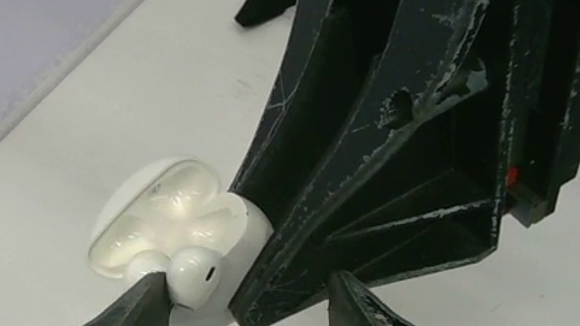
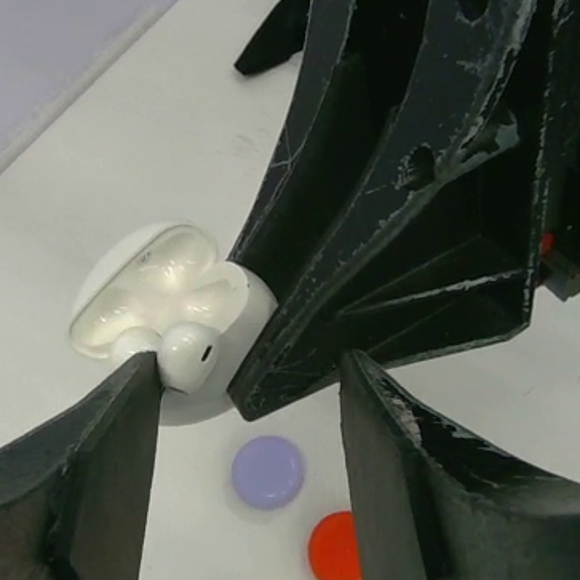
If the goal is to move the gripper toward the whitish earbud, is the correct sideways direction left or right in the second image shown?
left

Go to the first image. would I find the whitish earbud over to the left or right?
left

